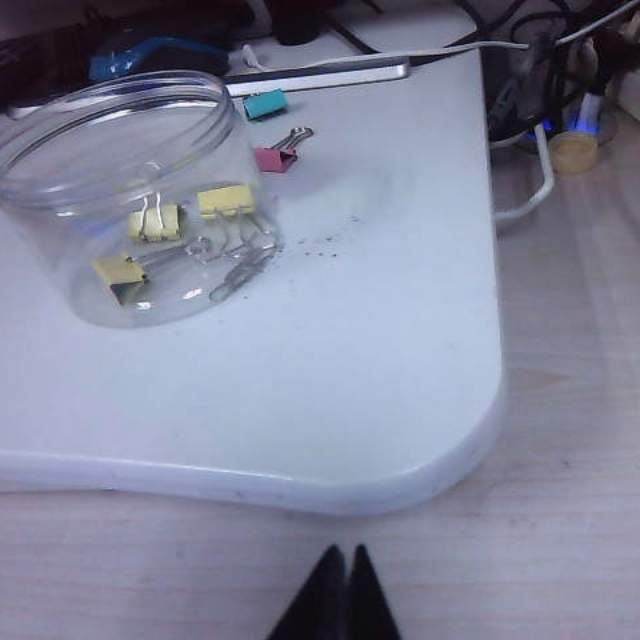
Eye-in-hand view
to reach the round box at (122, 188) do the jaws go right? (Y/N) N.
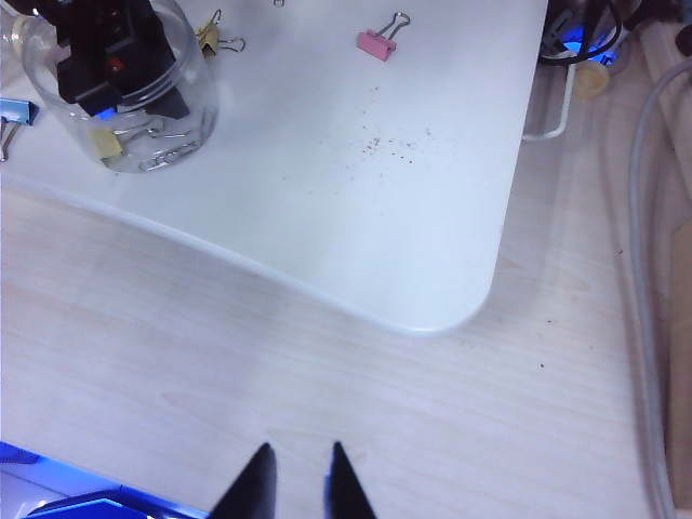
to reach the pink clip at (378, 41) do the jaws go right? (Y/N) Y.
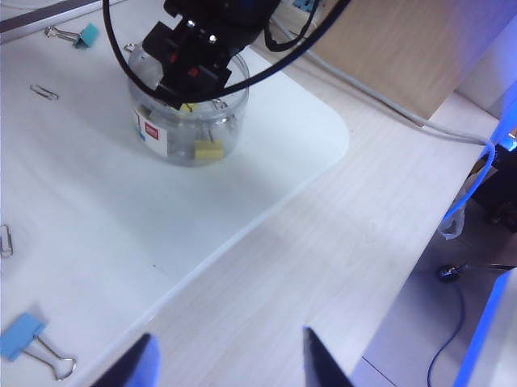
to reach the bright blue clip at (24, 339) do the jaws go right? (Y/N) N.
